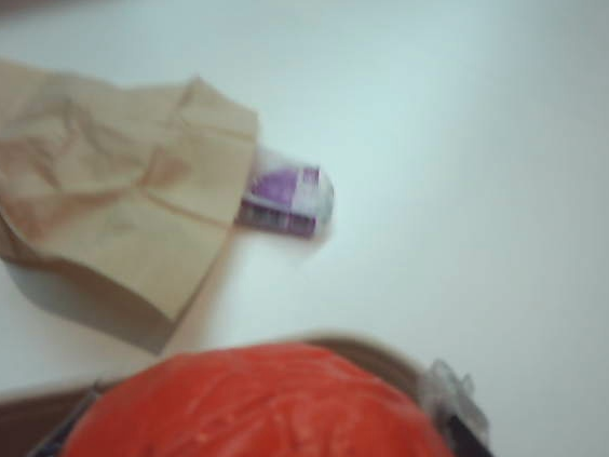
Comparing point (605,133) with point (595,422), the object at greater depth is point (605,133).
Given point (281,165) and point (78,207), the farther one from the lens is point (281,165).
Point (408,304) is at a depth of 0.255 m.
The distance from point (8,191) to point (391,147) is 0.245 m.
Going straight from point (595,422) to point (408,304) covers 0.098 m.
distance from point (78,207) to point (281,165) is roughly 0.119 m
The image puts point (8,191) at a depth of 0.233 m.
